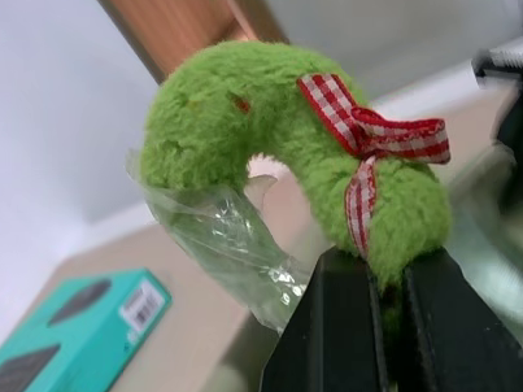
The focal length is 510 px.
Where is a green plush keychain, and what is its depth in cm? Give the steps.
Location: (245, 100)
Edges: (160, 88), (449, 213)
Size in pixels = sqrt((449 - 160)^2 + (213 - 88)^2) = 315 px
Real size ≈ 5.8 cm
Distance = focal length * real size / size in pixels = 510 * 5.8 / 315 = 9.4 cm
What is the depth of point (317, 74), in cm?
9.3
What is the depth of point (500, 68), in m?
0.243
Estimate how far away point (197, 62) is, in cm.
9.4
